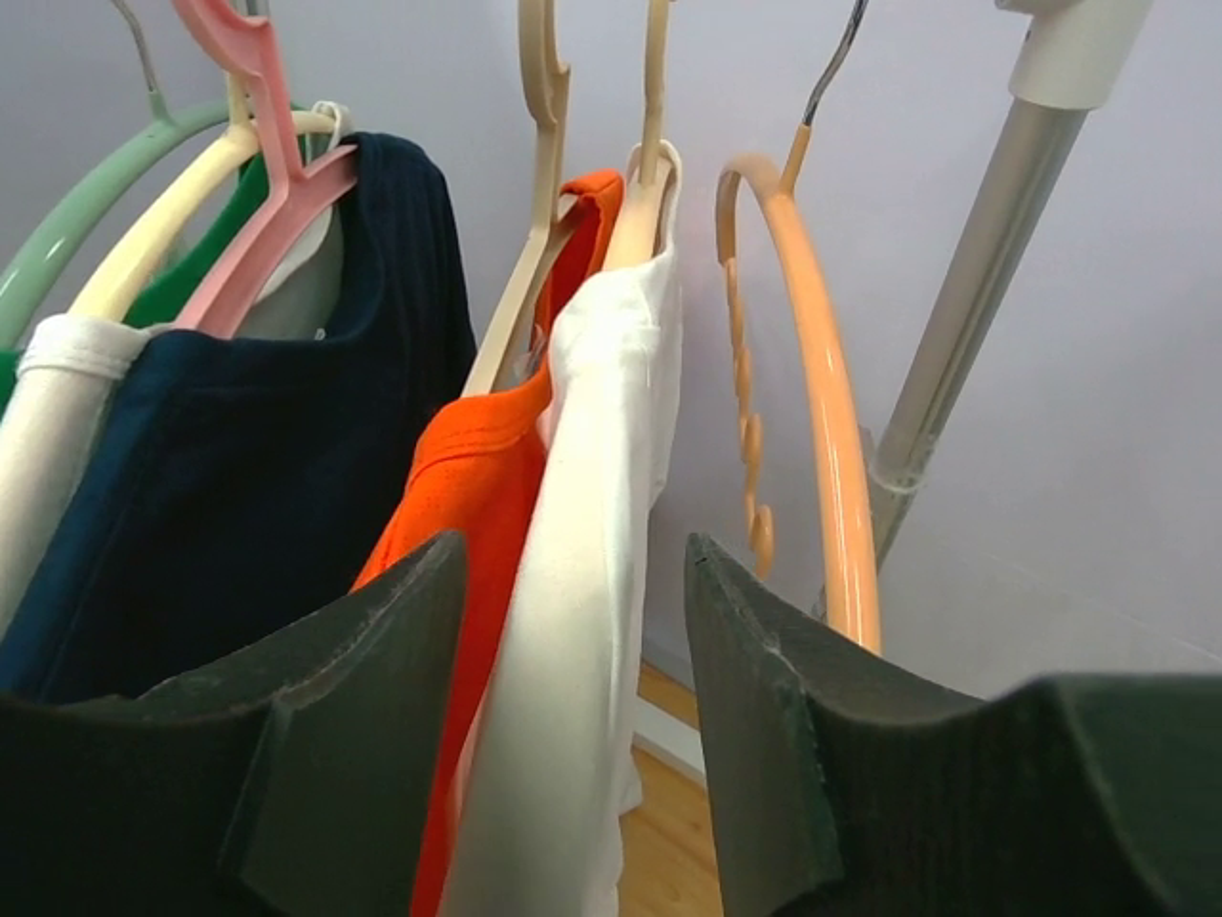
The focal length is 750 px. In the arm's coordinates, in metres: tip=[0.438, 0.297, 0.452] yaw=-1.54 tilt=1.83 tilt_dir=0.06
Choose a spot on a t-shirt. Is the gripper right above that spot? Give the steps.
T-shirt: at (478, 469)
Going straight down, the gripper lands at: (573, 551)
Error right in the image: about -0.023 m
Error up in the image: about 0.030 m
Image right, in the arm's axes = (cos(yaw), sin(yaw)) = (cos(-1.54), sin(-1.54)) = (0.031, -1.000)
Image up, in the arm's axes = (-sin(yaw), cos(yaw)) = (1.000, 0.031)
Move = error right * image right + error up * image up = -0.023 * (0.031, -1.000) + 0.030 * (1.000, 0.031) = (0.029, 0.024) m
Goal = tip + move = (0.438, 0.297) + (0.029, 0.024) = (0.467, 0.321) m
Distance to move = sqrt(0.029^2 + 0.024^2) = 0.038 m
Lined up (within 0.02 m)? 0.038 >= 0.02, so no
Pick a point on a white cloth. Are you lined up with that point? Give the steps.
White cloth: at (537, 849)
Going straight down, the gripper lands at: (573, 551)
Error right in the image: about -0.002 m
Error up in the image: about -0.045 m
Image right, in the arm's axes = (cos(yaw), sin(yaw)) = (cos(-1.54), sin(-1.54)) = (0.031, -1.000)
Image up, in the arm's axes = (-sin(yaw), cos(yaw)) = (1.000, 0.031)
Move = error right * image right + error up * image up = -0.002 * (0.031, -1.000) + (-0.045) * (1.000, 0.031) = (-0.045, 0.001) m
Goal = tip + move = (0.438, 0.297) + (-0.045, 0.001) = (0.393, 0.298) m
Distance to move = sqrt((-0.045)^2 + 0.001^2) = 0.045 m
Lined up (within 0.02 m)? 0.045 >= 0.02, so no
